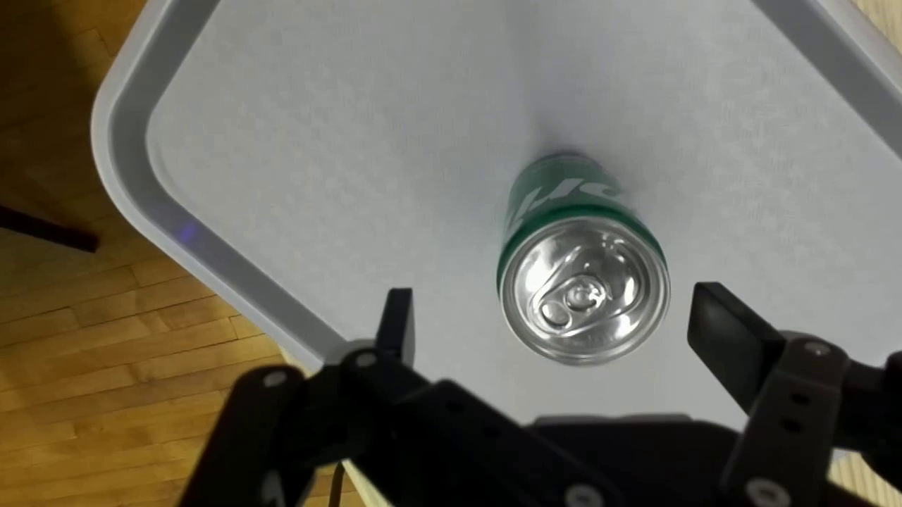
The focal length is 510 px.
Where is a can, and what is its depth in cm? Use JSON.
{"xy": [583, 279], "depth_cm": 16.5}
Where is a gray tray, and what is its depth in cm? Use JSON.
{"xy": [320, 129], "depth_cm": 26.7}
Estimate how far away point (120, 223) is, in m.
1.142
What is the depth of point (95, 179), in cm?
111.4
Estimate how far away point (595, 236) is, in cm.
16.0
